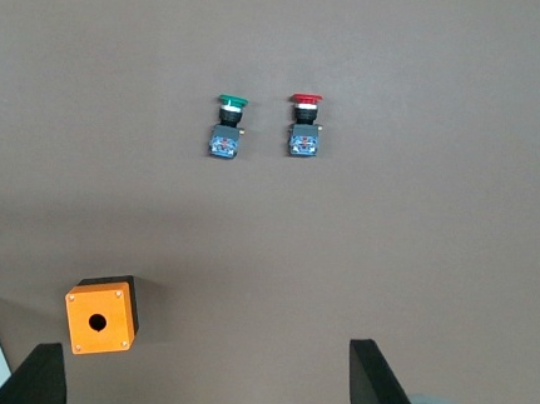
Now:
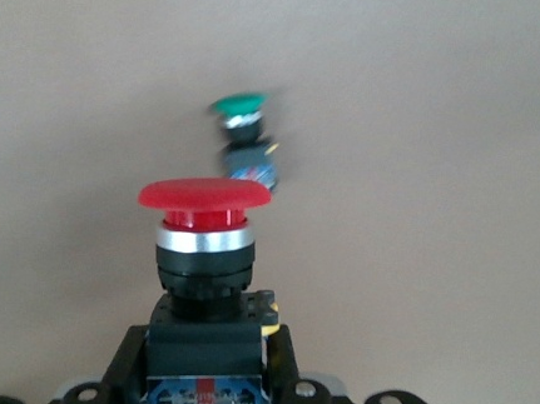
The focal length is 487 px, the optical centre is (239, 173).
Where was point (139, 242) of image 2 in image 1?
[141, 161]
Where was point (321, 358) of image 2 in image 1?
[222, 283]
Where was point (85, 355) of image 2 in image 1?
[75, 223]
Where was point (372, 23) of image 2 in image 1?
[323, 86]
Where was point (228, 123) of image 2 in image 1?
[223, 107]
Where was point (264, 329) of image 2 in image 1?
moved
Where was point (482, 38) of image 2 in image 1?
[382, 118]
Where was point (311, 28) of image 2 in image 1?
[289, 75]
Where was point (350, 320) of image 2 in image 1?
[249, 264]
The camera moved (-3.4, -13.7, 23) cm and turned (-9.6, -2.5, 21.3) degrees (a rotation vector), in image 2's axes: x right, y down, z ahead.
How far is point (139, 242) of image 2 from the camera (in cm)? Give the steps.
In image 1: (141, 161)
Lens distortion: small
With the camera's turn undone = (141, 161) rotated by (9.6, 2.5, -21.3) degrees = (149, 114)
Shift in y = 114 − 242 = -128 px
Pixels from centre = 114 − 173 = -59 px
Depth = (focal length × move down − pixels from centre × move ahead) / shift = (487 × (-13.7) − (-59) × 23) / (-128) = (-6671.9 − (-1357)) / (-128) = -5314.9 / (-128) = 41.5 cm
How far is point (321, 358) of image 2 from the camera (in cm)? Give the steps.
In image 1: (222, 283)
Lens distortion: small
With the camera's turn undone = (222, 283) rotated by (9.6, 2.5, -21.3) degrees = (268, 196)
Shift in y = 196 − 358 = -162 px
Pixels from centre = 196 − 173 = 23 px
Depth = (focal length × move down − pixels from centre × move ahead) / shift = (487 × (-13.7) − 23 × 23) / (-162) = (-6671.9 − 529) / (-162) = -7200.9 / (-162) = 44.4 cm
